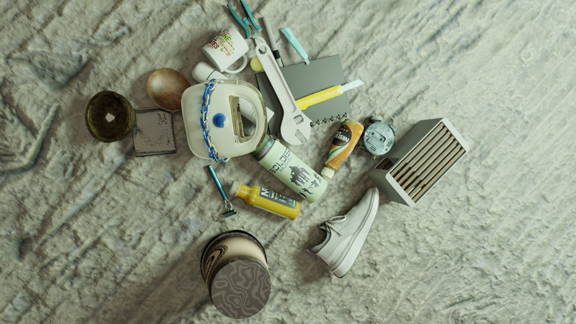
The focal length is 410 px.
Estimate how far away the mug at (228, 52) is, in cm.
103.5
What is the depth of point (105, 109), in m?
0.957
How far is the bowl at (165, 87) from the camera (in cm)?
102.5
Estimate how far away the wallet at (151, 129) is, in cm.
102.4
